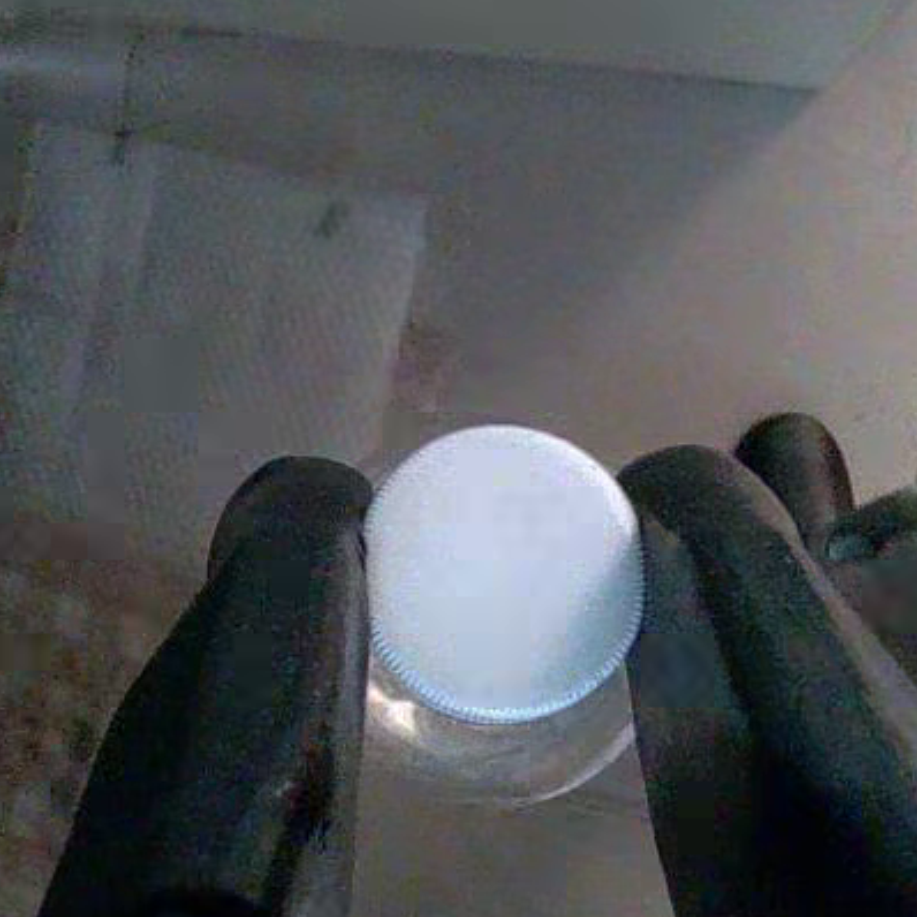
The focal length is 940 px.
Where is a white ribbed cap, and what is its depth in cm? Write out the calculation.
Pixel: (503, 535)
Edges: (504, 427), (504, 722)
Size in the image = 722 - 427 = 295 px
Physical size ~ 2.8 cm
Distance = focal length * physical size / size in the image = 940 * 2.8 / 295 = 8.9 cm
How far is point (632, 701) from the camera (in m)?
0.094
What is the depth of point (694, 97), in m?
0.590
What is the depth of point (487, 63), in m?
0.609
